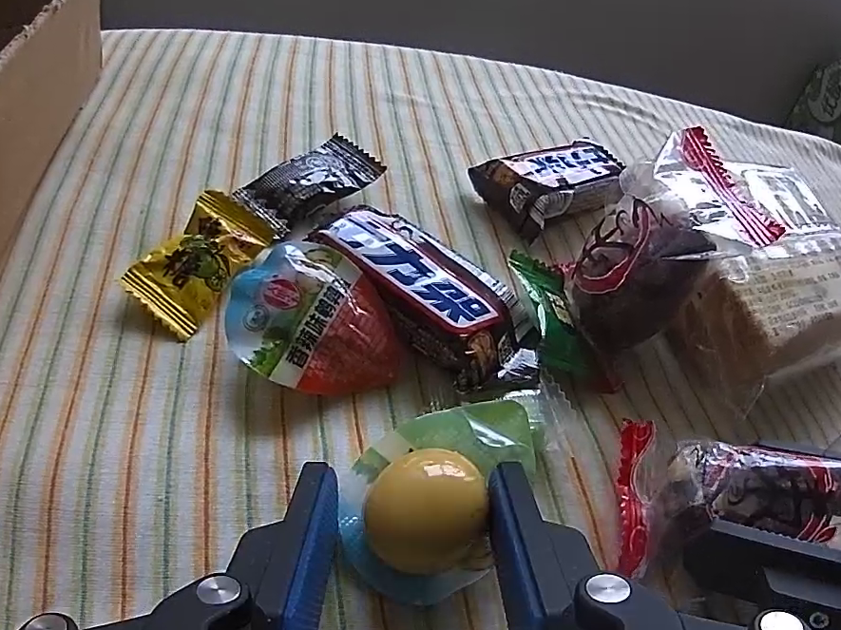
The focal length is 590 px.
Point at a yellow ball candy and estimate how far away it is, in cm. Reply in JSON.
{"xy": [426, 505], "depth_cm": 10.8}
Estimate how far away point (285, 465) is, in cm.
13.2
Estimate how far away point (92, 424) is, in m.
0.126
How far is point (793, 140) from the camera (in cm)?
35.7
